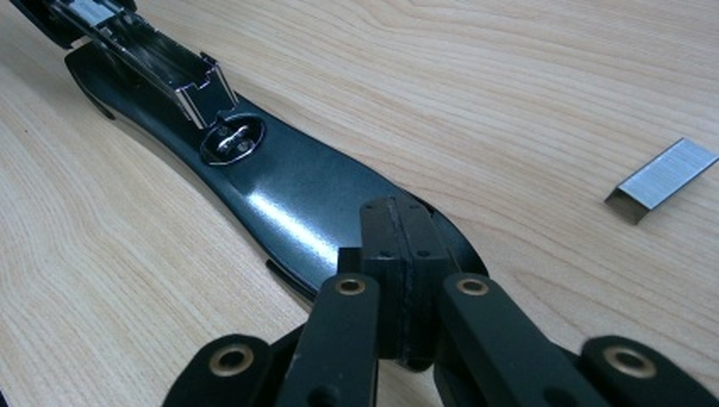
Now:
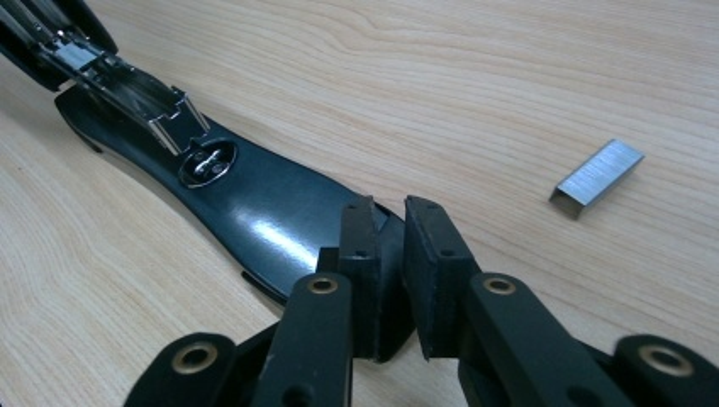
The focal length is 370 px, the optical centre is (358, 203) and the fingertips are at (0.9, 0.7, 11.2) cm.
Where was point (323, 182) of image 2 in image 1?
[359, 170]
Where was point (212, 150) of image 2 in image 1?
[238, 125]
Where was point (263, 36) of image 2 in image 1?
[291, 6]
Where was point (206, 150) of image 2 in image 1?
[230, 125]
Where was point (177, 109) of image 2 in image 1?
[207, 78]
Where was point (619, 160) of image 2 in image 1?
[689, 161]
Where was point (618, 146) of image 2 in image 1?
[688, 146]
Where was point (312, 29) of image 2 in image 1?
[344, 2]
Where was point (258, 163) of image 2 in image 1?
[288, 144]
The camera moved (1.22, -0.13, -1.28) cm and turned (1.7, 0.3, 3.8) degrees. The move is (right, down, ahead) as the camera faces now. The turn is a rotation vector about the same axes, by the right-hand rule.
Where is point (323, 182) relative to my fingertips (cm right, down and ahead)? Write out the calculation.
In image 1: (359, 170)
Lens distortion: small
With the camera's turn undone = (359, 170) rotated by (-1.7, -0.3, -3.8) degrees = (355, 181)
Parallax in x = 355 - 323 = 32 px
Pixels from centre = 355 - 358 = -3 px
Depth = (focal length · move right - pixels from centre · move ahead) / parallax = (370 · 1.22 - (-3) · (-1.28)) / 32 = (451.4 - 3.84) / 32 = 447.56 / 32 = 14.0 cm
Right of the camera = (x - centre x) · depth / focal length = (323 - 358) · 14.0 / 370 = -1.3 cm
Down from the camera = (y - centre y) · depth / focal length = (182 - 203) · 14.0 / 370 = -0.8 cm
From the fingertips = (right, down, depth) - fingertips = (-1.3, -0.8, 14.0) - (0.9, 0.7, 11.2) = (-2.2, -1.5, 2.8) cm
Between the fingers? no
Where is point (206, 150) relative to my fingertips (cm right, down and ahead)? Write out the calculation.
In image 1: (230, 125)
Lens distortion: small
With the camera's turn undone = (230, 125) rotated by (-1.7, -0.3, -3.8) degrees = (224, 145)
Parallax in x = 224 - 206 = 18 px
Pixels from centre = 224 - 358 = -134 px
Depth = (focal length · move right - pixels from centre · move ahead) / parallax = (370 · 1.22 - (-134) · (-1.28)) / 18 = (451.4 - 171.52) / 18 = 279.88 / 18 = 15.5 cm
Right of the camera = (x - centre x) · depth / focal length = (206 - 358) · 15.5 / 370 = -6.4 cm
Down from the camera = (y - centre y) · depth / focal length = (150 - 203) · 15.5 / 370 = -2.2 cm
From the fingertips = (right, down, depth) - fingertips = (-6.4, -2.2, 15.5) - (0.9, 0.7, 11.2) = (-7.3, -2.9, 4.3) cm
Between the fingers? no
